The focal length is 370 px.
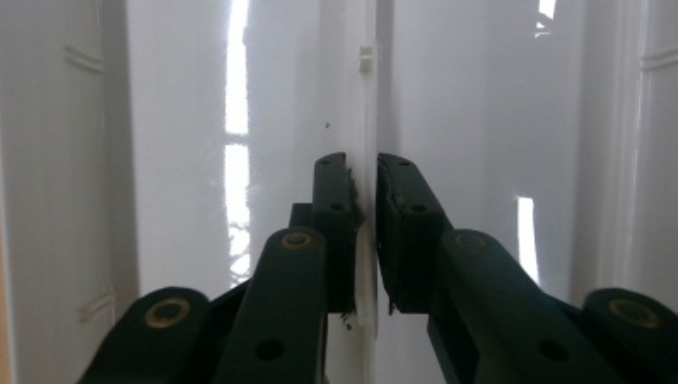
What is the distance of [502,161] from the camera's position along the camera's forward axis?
16.7cm

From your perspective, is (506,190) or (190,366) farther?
(506,190)

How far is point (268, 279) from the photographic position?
6.5cm

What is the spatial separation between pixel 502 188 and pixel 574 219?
0.036m

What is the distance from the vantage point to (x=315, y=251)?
74mm

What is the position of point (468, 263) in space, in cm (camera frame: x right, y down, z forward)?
(2.4, 1.3, 7.0)

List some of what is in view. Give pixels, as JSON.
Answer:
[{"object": "thin white upright rib", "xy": [364, 89]}, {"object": "bin", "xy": [173, 115]}]

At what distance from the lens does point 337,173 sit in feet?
0.329

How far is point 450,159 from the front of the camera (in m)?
0.167

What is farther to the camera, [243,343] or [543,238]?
[543,238]

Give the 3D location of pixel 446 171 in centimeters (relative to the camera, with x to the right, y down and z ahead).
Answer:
(4.9, -0.9, 16.8)

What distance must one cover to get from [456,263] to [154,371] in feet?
0.173

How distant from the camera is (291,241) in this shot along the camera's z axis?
0.251ft

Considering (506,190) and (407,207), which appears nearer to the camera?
(407,207)

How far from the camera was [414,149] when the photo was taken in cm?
16.7

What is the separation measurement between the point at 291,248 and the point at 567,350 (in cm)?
4.9

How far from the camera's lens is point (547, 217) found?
169mm
